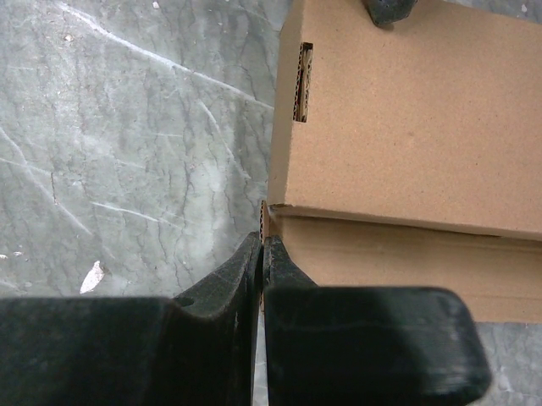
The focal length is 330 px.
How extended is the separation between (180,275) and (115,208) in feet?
0.149

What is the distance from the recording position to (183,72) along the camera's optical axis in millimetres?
165

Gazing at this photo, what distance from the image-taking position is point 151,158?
0.162 meters

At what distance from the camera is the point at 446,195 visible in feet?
0.436

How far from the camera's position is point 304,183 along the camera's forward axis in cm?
12.2

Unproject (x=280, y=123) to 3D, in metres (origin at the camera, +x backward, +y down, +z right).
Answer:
(-0.147, -0.034, 0.001)

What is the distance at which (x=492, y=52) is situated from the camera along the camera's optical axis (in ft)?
0.450

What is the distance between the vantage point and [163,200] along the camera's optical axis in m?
0.164

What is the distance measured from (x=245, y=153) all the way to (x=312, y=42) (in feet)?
0.218

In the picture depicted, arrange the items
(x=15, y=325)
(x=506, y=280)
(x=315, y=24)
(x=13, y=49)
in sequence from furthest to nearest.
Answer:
(x=506, y=280)
(x=13, y=49)
(x=315, y=24)
(x=15, y=325)

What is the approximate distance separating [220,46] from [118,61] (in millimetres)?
50

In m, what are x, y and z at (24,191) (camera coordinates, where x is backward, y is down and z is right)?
(-0.152, -0.004, -0.117)

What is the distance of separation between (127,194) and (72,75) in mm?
61

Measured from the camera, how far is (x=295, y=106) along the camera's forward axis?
0.122m

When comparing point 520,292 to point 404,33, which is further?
point 520,292

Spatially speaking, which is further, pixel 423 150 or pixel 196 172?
pixel 196 172

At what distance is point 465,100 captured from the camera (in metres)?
0.135

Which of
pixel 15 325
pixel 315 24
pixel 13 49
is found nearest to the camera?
pixel 15 325

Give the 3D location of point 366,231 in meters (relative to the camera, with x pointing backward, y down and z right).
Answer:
(-0.170, 0.016, 0.045)

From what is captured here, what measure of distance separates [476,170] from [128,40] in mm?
169

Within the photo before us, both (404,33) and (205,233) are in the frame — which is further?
(205,233)

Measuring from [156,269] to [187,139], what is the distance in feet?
0.218

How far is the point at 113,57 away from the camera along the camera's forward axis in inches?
6.24
